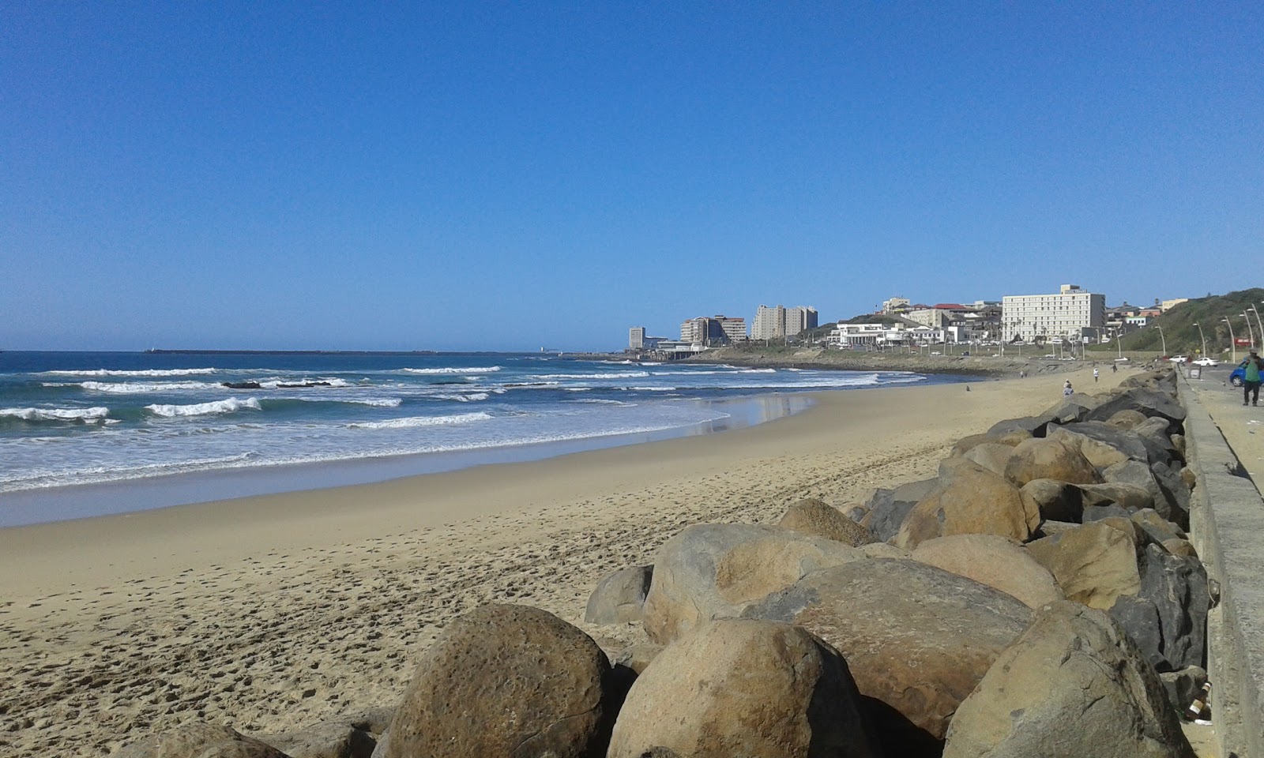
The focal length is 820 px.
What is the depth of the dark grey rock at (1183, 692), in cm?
352.7
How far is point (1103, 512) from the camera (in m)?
5.832
